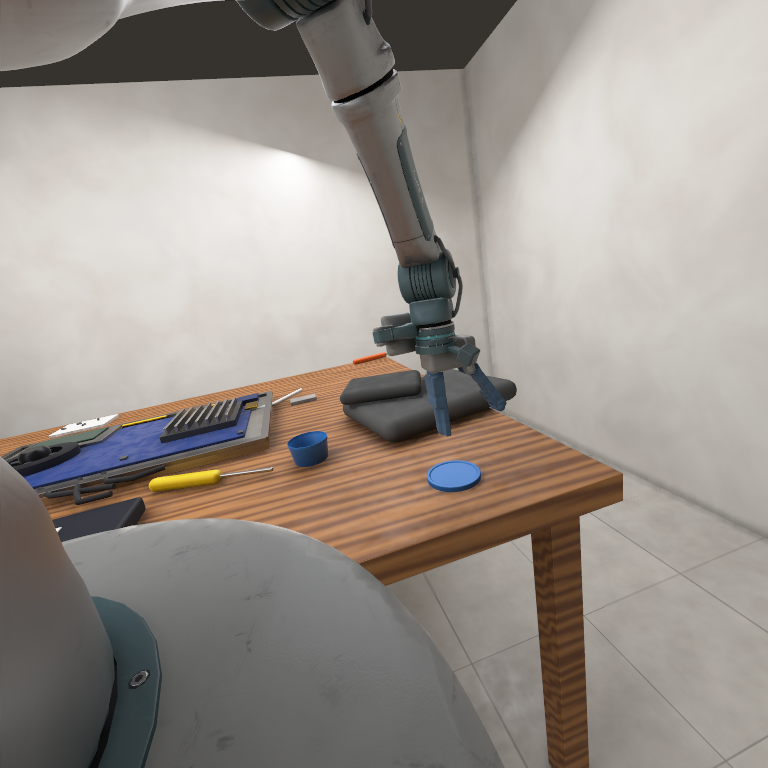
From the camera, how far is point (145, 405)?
2.364 m

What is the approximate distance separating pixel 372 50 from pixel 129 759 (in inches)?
19.00

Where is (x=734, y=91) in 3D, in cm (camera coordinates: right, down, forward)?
(110.0, -91.8, 116.5)

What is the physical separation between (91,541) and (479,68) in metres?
3.033

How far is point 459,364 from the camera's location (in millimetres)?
592

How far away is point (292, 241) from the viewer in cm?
239.7

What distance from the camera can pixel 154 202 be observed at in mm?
2159

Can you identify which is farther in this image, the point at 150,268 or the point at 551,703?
the point at 150,268

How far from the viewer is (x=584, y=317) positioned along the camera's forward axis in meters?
1.950

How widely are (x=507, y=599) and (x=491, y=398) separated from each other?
1.014m

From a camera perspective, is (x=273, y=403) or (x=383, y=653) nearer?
(x=383, y=653)

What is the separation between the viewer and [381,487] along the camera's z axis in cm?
66.3

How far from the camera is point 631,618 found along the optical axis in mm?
1154

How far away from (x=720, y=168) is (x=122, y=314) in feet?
9.479

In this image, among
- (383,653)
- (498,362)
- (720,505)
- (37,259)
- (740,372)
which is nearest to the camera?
(383,653)

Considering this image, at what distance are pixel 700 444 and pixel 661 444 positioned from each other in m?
0.175

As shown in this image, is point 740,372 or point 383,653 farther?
point 740,372

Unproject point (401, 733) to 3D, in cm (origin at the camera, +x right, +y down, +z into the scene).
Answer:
(0.4, 8.5, 9.0)

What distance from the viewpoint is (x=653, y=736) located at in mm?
871

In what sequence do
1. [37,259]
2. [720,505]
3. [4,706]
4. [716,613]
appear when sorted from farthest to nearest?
[37,259], [720,505], [716,613], [4,706]

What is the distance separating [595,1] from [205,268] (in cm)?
228.3

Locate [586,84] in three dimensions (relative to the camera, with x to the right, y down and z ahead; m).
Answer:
(0.896, -1.325, 1.642)

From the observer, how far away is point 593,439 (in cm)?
208.5
